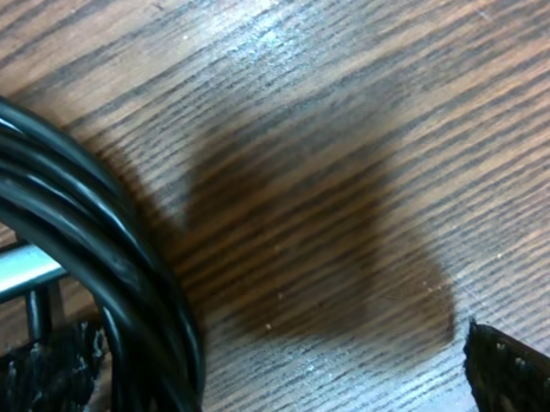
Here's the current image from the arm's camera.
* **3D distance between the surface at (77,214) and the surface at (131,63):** 3.6 cm.
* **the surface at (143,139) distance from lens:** 9.2 cm.
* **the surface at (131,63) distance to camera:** 8.9 cm.
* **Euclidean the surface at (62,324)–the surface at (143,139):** 5.2 cm.
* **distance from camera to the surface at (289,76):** 9.0 cm.
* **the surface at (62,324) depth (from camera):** 10.0 cm.
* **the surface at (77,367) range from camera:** 8.6 cm.
